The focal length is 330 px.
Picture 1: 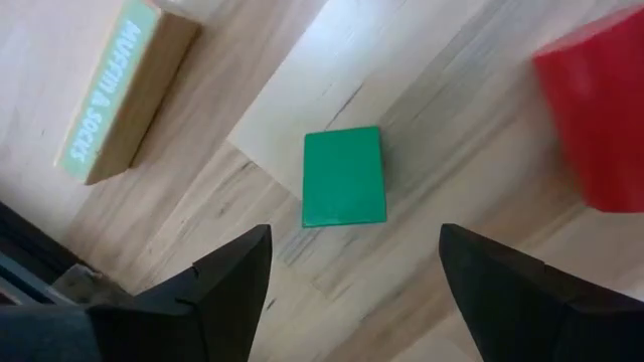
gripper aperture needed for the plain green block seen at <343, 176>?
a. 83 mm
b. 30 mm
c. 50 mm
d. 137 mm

b

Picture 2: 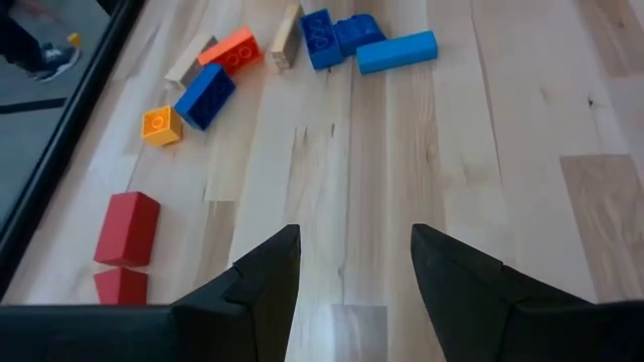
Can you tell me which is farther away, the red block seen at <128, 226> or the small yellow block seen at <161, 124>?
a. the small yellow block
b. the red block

a

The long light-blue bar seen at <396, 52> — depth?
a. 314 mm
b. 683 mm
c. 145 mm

a

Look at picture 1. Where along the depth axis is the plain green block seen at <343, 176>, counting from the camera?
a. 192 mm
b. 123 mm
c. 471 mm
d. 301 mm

b

